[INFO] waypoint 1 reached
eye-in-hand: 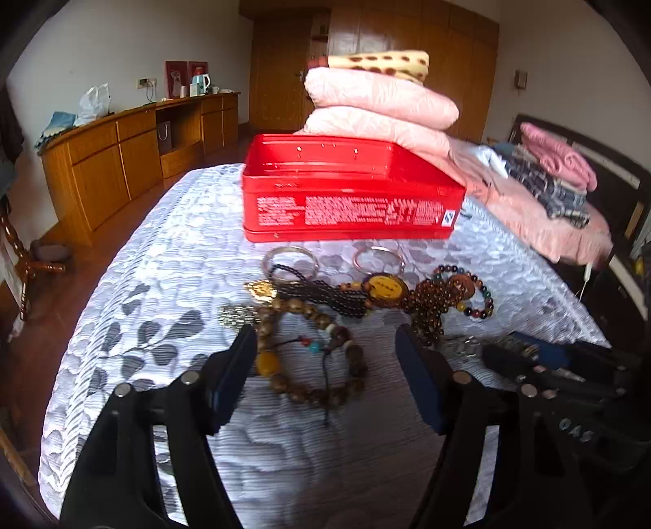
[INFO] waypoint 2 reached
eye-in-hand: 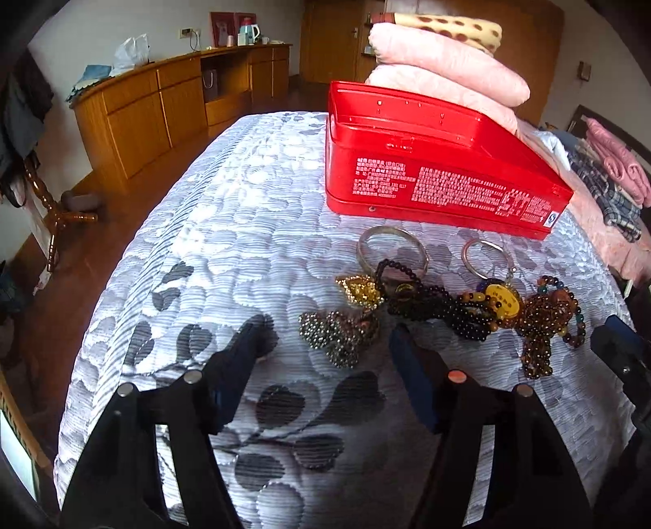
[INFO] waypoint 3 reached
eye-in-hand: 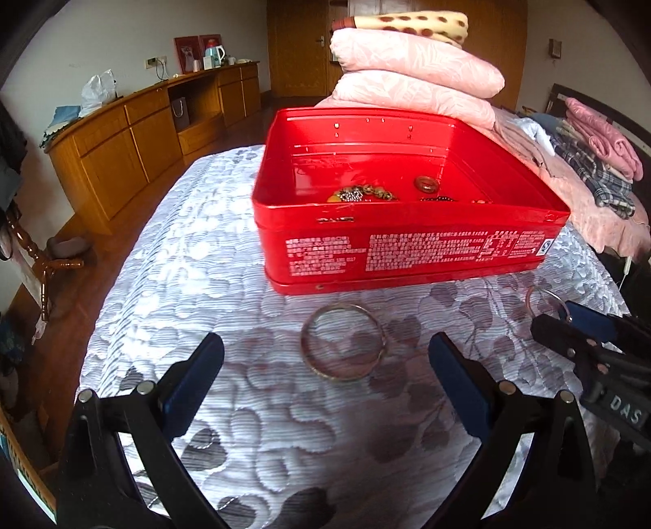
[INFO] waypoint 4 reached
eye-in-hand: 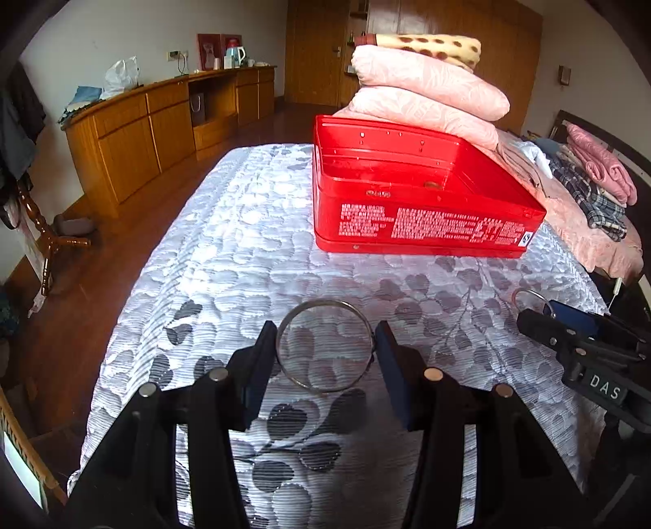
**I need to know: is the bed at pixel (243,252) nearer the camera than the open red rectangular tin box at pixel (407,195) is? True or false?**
false

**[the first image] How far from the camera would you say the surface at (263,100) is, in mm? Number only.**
3309

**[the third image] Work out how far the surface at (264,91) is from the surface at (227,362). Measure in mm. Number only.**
4138

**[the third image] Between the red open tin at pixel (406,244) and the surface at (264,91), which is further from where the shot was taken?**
surface at (264,91)

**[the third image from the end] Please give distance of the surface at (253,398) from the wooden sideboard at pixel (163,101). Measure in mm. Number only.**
1670

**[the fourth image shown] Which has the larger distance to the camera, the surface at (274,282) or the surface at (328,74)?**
surface at (328,74)

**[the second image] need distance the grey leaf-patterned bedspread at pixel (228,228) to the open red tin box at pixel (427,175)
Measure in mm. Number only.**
146

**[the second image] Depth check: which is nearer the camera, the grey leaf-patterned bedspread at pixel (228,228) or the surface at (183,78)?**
grey leaf-patterned bedspread at pixel (228,228)

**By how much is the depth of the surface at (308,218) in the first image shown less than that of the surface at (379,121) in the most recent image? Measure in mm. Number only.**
97

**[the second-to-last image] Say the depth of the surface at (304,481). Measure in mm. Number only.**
86

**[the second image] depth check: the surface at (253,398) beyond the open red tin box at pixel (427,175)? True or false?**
false

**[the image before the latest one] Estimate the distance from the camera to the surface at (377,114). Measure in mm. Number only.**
277

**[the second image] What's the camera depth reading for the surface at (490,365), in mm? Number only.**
114

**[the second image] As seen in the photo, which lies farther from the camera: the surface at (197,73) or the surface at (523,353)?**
surface at (197,73)

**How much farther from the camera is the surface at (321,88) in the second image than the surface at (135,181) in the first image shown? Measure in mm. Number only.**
1539

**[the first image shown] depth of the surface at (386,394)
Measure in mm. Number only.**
134

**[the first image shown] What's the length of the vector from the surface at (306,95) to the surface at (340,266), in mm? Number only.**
3989

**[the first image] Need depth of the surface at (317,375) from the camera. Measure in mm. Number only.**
142

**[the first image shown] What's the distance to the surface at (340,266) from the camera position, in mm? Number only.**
227

